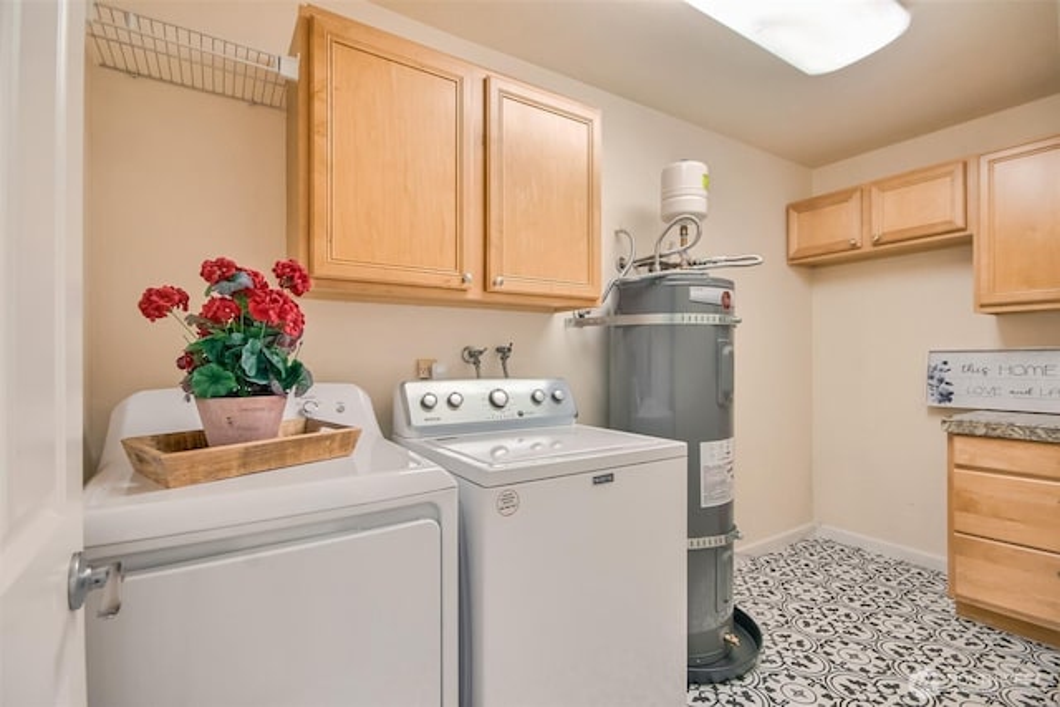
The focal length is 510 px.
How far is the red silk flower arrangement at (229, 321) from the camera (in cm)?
106.8
